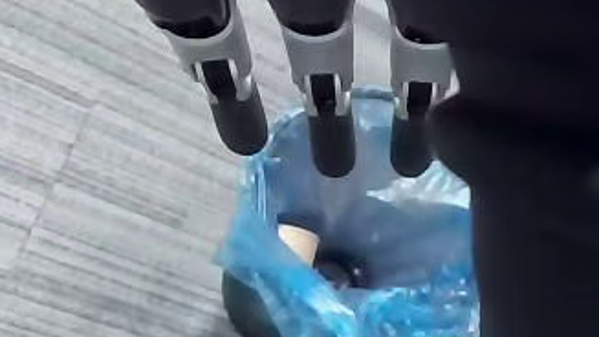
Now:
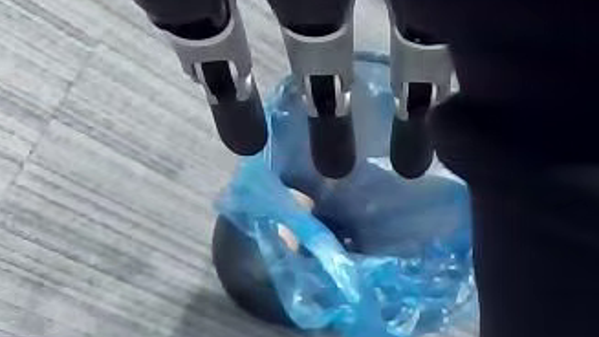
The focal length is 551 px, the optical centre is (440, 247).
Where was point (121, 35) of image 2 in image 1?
[117, 93]
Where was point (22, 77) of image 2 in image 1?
[23, 145]
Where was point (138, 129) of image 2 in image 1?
[139, 182]
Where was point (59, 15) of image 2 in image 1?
[54, 81]
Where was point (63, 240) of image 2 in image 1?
[74, 300]
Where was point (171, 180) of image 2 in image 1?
[176, 229]
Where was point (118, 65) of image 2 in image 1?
[114, 122]
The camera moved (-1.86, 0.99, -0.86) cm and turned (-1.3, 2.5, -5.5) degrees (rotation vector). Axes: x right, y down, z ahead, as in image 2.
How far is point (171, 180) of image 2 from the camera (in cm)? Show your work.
Same point in image 1: (176, 229)
Lens distortion: small
Without the rotation = (176, 229) rotated by (1.3, -2.5, 5.5) degrees = (149, 189)
Shift in x = 149 - 171 = -22 px
Pixels from centre = 149 - 440 = -291 px
Depth = (focal length × move right - pixels from centre × move ahead) / shift = (551 × (-1.86) - (-291) × (-0.86)) / (-22) = (-1024.86 - 250.26) / (-22) = -1275.12 / (-22) = 58.0 cm
